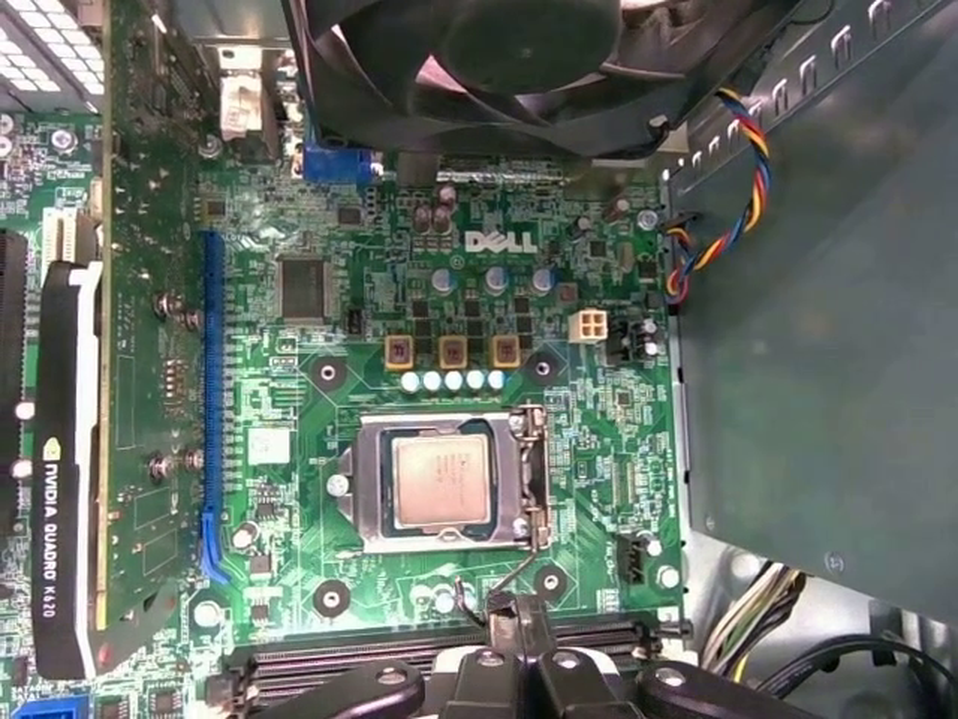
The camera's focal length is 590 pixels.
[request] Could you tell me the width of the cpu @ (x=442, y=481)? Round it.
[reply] The span of the cpu @ (x=442, y=481) from edge to edge is 3 cm.
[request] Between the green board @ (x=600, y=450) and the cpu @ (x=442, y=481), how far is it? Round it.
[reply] Measured in 3D, the distance from the cpu @ (x=442, y=481) to the green board @ (x=600, y=450) is 6 cm.
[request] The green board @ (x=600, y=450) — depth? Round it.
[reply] The green board @ (x=600, y=450) sits 22 cm from the camera.
